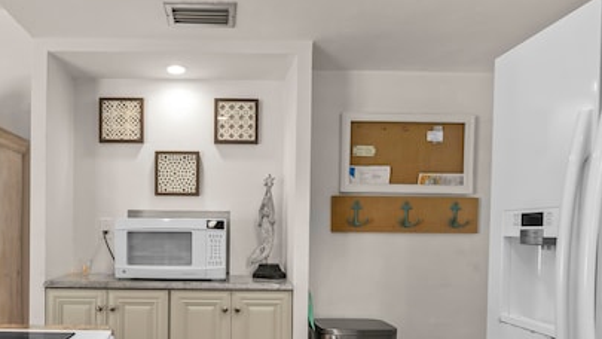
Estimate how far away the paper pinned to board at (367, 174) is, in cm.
329.1
